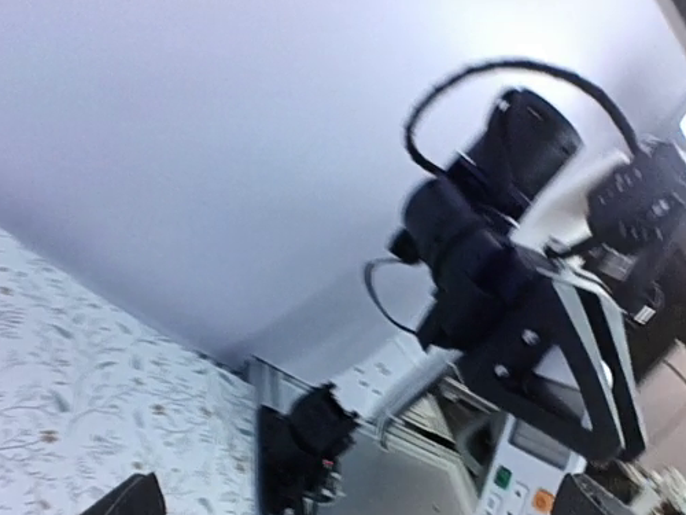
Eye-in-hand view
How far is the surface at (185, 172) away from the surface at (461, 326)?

533mm.

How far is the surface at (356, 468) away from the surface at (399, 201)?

439mm.

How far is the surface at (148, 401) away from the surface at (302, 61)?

485mm.

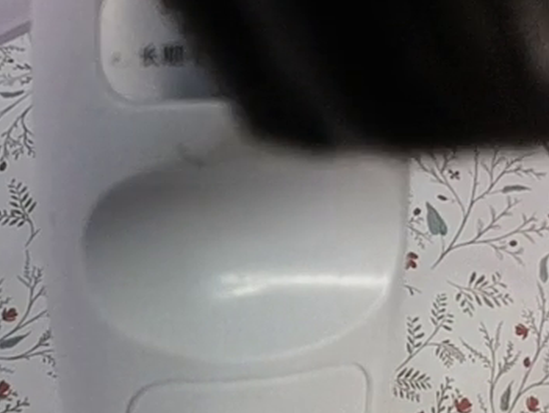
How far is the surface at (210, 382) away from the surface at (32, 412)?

292mm.

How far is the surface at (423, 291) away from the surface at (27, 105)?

374mm.

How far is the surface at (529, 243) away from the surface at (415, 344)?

153mm.

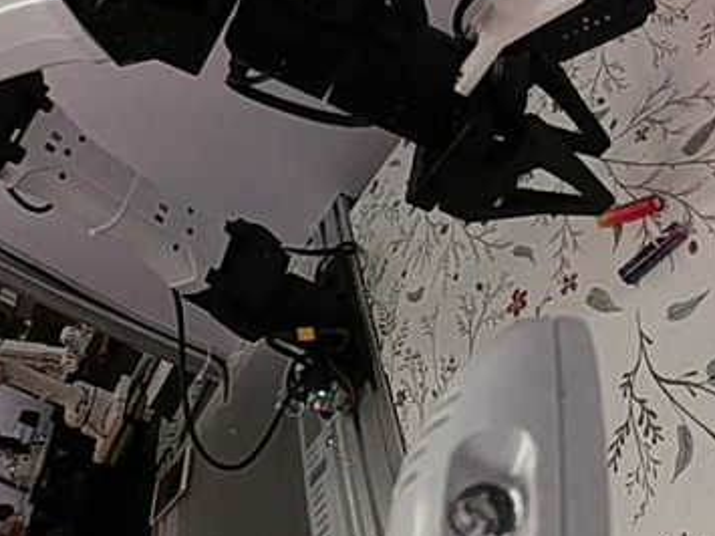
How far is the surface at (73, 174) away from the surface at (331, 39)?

283mm.

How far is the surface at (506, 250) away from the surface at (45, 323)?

1129mm.

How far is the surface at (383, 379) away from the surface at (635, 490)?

279mm.

